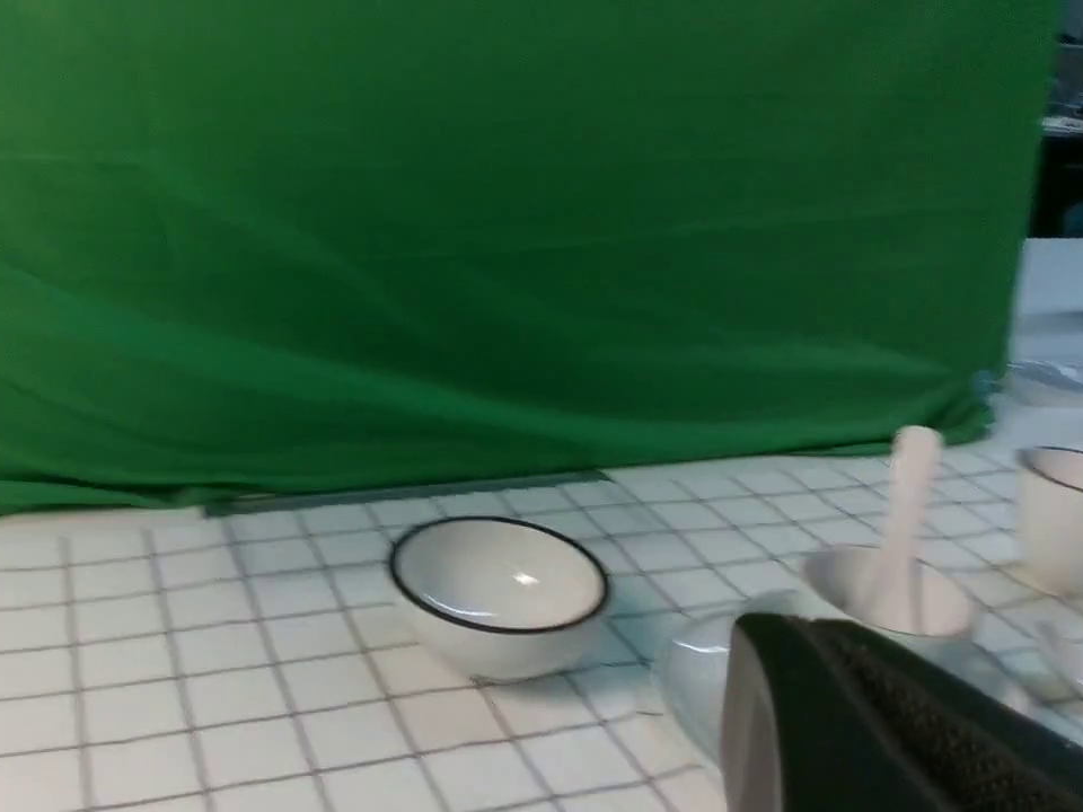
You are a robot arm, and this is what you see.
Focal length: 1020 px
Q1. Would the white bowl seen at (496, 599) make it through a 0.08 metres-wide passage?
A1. No.

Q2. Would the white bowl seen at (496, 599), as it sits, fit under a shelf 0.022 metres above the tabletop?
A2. No.

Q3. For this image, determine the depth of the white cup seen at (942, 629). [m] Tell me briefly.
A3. Somewhere near 0.446 metres.

